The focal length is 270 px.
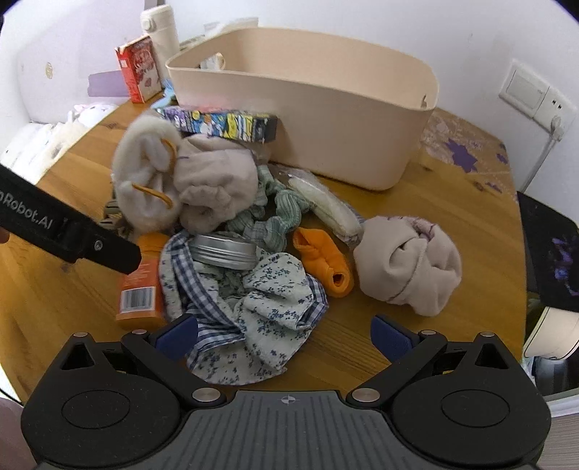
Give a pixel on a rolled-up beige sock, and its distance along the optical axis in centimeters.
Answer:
[408,264], 16.4 centimeters

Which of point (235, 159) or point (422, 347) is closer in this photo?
point (422, 347)

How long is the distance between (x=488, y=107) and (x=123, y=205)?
22.63 inches

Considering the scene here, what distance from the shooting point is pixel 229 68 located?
33.4cm

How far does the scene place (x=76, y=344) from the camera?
2.78 inches

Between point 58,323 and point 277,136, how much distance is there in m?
0.292

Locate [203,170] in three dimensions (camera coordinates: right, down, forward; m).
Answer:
(-0.061, -0.067, 0.196)

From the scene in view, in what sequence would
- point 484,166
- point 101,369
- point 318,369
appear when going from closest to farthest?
point 101,369
point 318,369
point 484,166

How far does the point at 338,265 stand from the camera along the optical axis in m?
0.210

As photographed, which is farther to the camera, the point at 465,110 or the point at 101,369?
the point at 465,110

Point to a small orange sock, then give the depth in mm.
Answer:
(325, 260), 216 mm

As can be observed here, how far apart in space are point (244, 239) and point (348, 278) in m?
0.090

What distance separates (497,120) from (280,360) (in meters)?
0.548

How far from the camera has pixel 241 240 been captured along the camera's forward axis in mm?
216

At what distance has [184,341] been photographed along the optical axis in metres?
0.109

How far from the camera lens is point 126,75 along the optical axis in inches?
13.64

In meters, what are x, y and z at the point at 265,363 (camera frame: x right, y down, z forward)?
(-0.012, 0.069, 0.172)

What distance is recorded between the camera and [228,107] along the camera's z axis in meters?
0.235

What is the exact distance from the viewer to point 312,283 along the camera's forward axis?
0.188 meters
